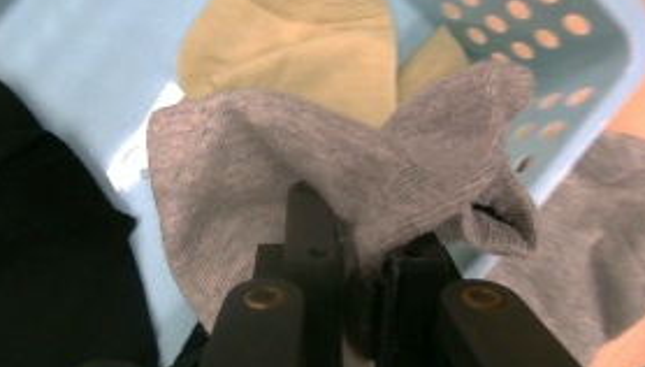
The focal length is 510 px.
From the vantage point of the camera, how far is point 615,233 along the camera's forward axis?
0.236m

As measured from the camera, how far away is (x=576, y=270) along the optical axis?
0.233 m

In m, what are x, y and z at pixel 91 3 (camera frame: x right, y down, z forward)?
(-0.097, -0.076, 0.207)

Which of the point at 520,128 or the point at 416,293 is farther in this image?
the point at 520,128

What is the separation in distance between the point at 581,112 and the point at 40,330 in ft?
0.708

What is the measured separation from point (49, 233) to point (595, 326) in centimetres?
24.0

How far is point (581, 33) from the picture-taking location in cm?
17.4

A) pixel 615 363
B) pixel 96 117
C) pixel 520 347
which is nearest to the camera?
pixel 520 347

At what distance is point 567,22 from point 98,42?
0.181 metres

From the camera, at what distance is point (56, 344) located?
0.200 meters

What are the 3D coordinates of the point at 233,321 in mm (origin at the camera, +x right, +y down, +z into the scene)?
(-12, 18, 65)

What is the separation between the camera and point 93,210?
201mm

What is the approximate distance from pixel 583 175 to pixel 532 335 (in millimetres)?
198

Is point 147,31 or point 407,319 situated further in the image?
point 147,31

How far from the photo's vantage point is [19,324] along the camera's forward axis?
0.196 meters

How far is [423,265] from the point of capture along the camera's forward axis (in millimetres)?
80

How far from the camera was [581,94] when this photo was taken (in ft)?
0.564

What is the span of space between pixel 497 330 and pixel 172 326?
181mm

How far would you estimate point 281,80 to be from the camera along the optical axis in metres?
0.208

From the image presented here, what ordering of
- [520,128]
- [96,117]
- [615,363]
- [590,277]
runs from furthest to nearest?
[615,363] → [590,277] → [96,117] → [520,128]

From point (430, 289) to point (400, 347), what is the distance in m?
0.011

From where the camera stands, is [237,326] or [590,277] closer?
[237,326]

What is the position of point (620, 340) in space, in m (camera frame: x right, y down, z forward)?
(0.149, 0.078, 0.257)
